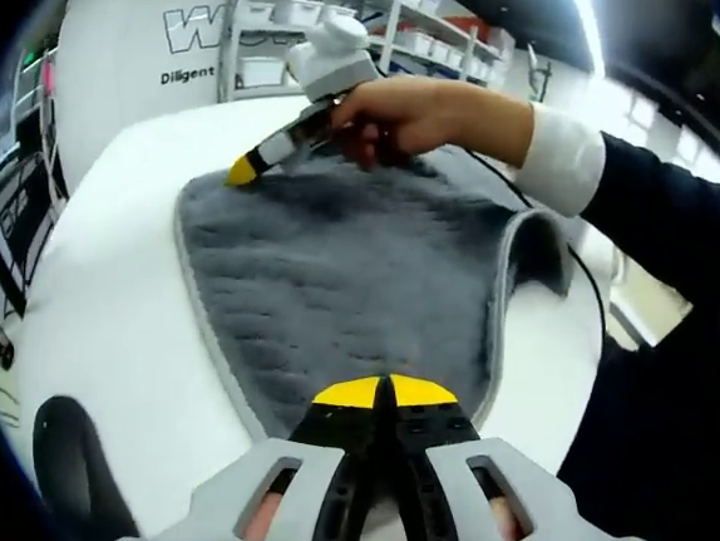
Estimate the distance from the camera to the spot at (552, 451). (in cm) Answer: 9.3 centimeters
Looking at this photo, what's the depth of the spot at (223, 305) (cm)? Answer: 14.3 centimeters
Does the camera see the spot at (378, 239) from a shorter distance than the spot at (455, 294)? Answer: No
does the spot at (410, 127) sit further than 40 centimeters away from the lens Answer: No
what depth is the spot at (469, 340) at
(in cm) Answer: 13.4 centimeters
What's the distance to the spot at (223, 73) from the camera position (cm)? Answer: 167.0 centimeters
